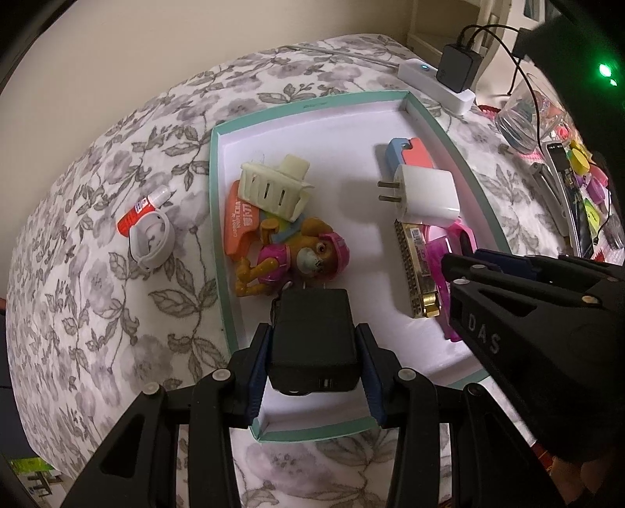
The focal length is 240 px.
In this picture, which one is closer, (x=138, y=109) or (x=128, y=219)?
(x=128, y=219)

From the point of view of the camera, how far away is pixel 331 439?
0.489 ft

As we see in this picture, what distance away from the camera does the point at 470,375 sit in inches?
5.49

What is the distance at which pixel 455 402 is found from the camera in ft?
0.206

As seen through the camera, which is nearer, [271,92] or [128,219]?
[128,219]

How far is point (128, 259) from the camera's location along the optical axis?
211 millimetres

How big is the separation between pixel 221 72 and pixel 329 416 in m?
0.513

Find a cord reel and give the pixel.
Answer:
(150, 238)

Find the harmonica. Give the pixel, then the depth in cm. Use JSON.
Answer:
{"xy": [416, 274], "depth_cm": 15.7}

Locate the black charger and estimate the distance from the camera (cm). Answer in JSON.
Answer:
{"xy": [313, 344], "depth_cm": 10.3}

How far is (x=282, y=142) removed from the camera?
227mm

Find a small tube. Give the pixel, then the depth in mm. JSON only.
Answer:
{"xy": [145, 205], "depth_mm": 207}

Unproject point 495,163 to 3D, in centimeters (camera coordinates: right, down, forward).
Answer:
(22.2, -12.6, 20.5)

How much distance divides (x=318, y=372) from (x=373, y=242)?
0.402 ft

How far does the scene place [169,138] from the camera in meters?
0.257

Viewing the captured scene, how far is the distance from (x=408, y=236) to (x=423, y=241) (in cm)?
1.2

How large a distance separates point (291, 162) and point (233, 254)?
88mm

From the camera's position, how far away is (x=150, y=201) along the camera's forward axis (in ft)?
0.685

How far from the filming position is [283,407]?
159 millimetres

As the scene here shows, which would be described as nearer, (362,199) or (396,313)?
(396,313)

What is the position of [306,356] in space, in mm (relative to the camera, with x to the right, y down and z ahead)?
(-2, 38, 98)
